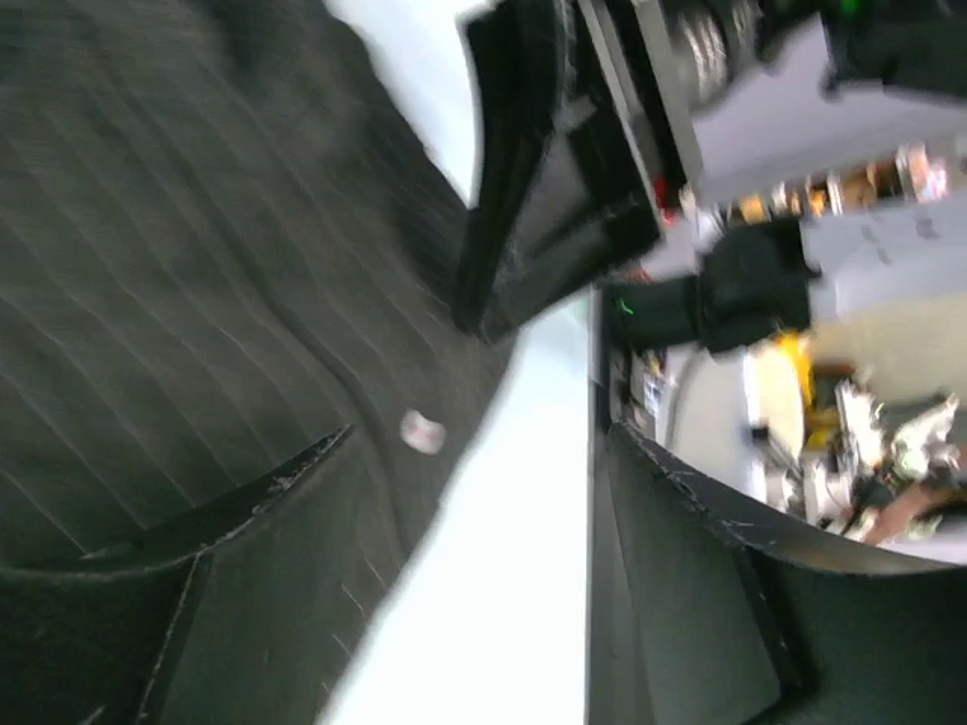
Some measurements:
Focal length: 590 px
Are my finger tips less than 2.9 inches off from the small button? Answer: nope
How much approach distance remains between the fingertips and the striped cloth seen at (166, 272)? In inches, please. Answer: In the pointing direction, the distance still to close between the jaws and the striped cloth is 1.8 inches.
The striped cloth, relative to the gripper: left side or right side? Answer: In this image, the striped cloth sits on the gripper's left.
